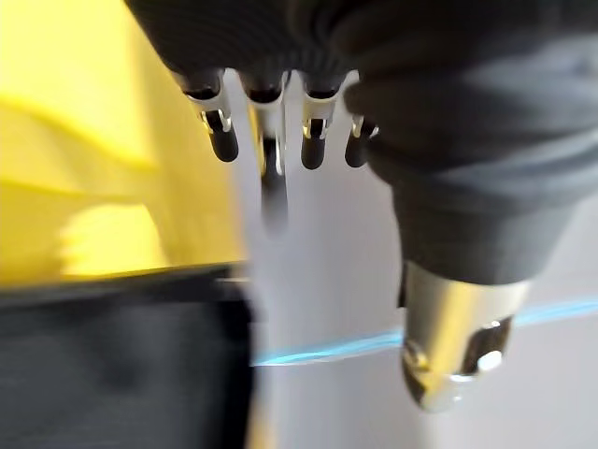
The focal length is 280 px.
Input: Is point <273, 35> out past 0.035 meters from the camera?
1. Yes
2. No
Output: 1.
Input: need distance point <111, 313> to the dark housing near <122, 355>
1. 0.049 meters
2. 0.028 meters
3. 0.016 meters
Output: 3.
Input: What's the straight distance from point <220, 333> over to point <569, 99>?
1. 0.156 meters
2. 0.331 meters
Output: 1.
